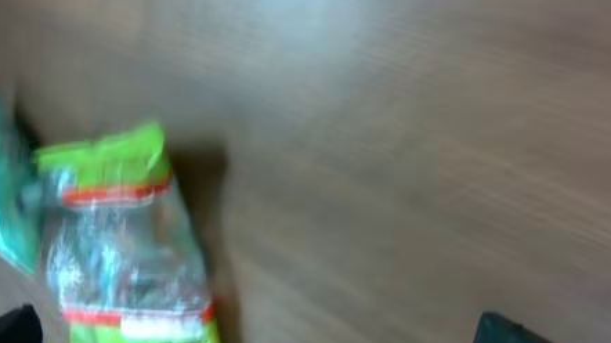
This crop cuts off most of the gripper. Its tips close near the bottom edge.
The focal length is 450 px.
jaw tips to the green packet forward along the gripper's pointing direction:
12 cm
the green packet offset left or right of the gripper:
Left by 7 cm
